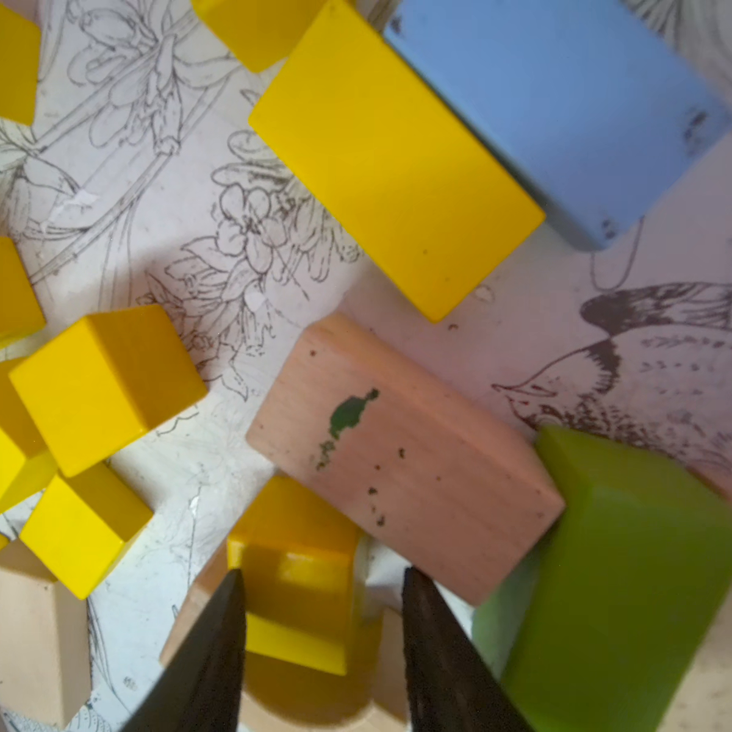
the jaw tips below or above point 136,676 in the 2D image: above
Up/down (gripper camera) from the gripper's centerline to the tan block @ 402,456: up
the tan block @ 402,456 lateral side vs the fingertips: right
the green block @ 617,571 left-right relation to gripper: right
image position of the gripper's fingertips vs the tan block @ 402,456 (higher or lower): lower
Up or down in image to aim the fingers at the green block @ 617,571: up
